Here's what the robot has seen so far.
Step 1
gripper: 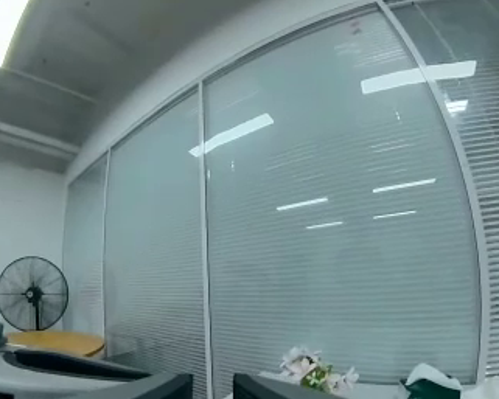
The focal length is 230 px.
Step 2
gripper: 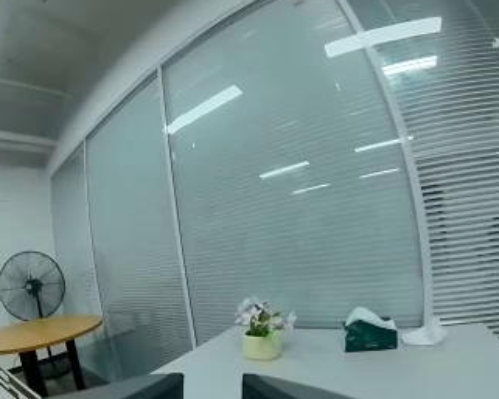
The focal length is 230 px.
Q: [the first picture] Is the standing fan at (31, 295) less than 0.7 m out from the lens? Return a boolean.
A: False
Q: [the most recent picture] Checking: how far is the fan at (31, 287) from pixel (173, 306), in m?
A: Straight line: 1.92 m.
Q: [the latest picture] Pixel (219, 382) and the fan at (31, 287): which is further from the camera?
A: The fan at (31, 287) is farther.
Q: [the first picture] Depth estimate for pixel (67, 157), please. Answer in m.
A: 2.32 m, roughly.
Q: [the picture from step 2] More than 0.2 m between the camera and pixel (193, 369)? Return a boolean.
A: True
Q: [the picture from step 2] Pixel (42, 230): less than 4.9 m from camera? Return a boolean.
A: True
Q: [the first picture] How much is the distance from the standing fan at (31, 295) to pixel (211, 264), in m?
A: They're about 2.09 m apart.
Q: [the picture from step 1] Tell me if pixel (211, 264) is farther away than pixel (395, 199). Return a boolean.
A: True
